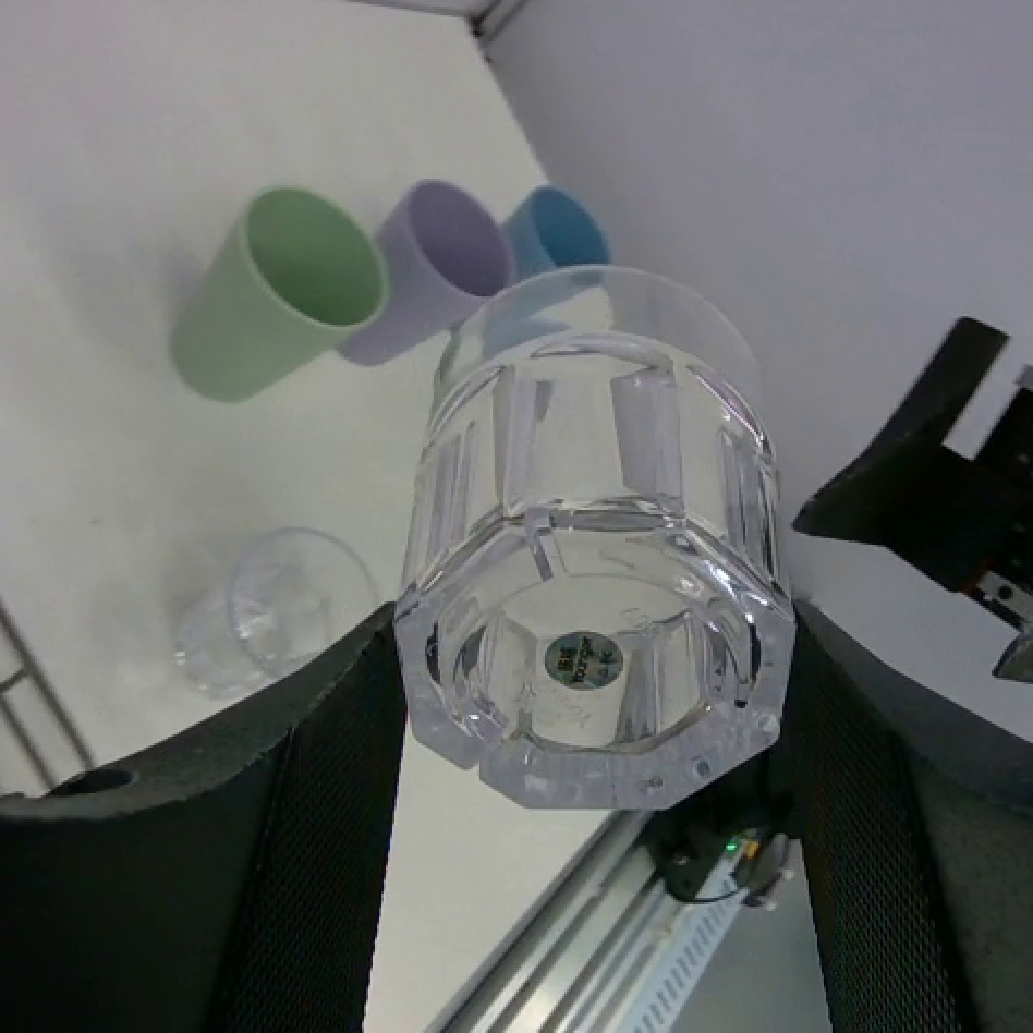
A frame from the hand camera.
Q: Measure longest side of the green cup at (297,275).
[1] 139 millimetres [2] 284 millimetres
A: [1] 139 millimetres
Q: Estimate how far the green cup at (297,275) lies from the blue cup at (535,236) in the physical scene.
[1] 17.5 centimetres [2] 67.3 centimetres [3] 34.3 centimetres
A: [1] 17.5 centimetres
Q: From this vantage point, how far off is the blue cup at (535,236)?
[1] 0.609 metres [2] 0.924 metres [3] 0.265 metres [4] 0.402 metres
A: [1] 0.609 metres
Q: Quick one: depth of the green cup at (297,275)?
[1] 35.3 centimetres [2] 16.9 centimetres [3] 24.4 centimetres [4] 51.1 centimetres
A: [4] 51.1 centimetres
